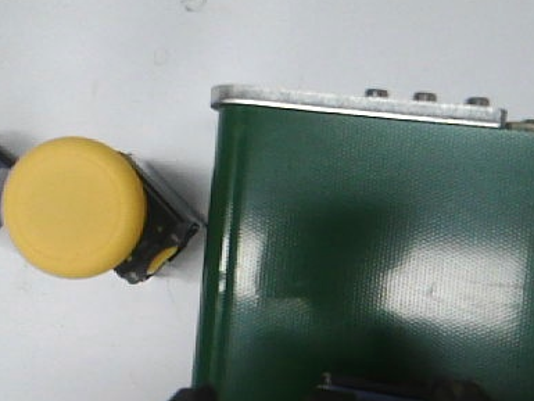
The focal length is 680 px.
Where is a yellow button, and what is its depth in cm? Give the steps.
Pixel: (75, 206)
Edge pixels: (3, 207), (146, 207)
Apparent span = 146 - 3 = 143 px
Real span: about 3.9 cm
Distance = focal length * real span / apparent span = 680 * 3.9 / 143 = 18.5 cm
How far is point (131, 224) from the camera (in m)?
0.185
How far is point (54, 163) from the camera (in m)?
0.185
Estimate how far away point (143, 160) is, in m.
0.258
